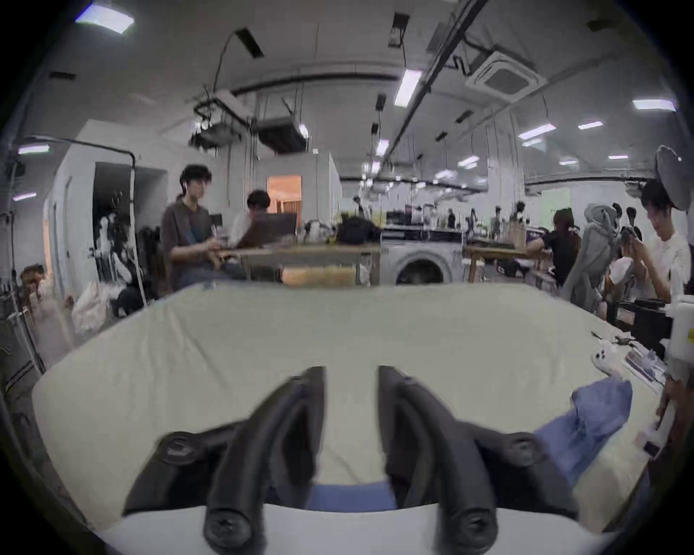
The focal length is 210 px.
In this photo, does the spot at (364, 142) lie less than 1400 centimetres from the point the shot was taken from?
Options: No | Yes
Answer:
Yes
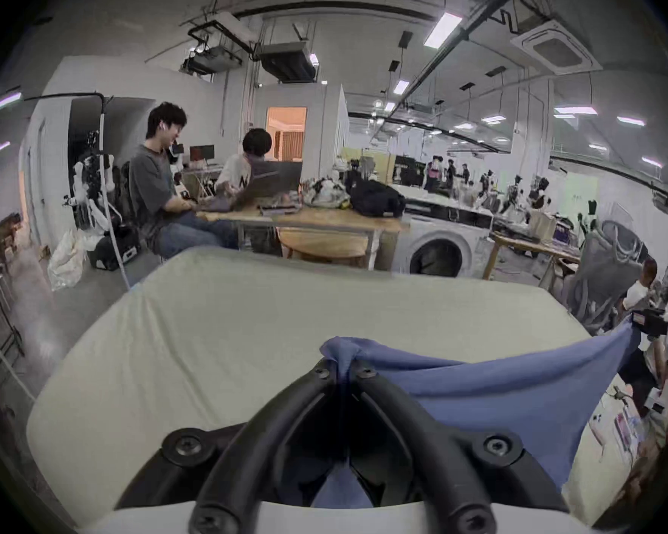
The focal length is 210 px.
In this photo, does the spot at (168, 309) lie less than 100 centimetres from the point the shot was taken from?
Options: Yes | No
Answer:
Yes
